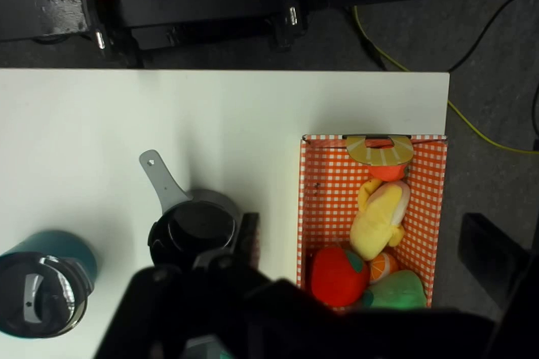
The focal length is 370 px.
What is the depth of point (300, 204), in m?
0.433
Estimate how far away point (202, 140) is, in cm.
50.5
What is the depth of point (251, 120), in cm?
50.8
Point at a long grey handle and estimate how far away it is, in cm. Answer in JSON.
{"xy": [170, 193], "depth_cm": 44.1}
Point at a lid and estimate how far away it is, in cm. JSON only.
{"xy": [31, 287], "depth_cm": 42.1}
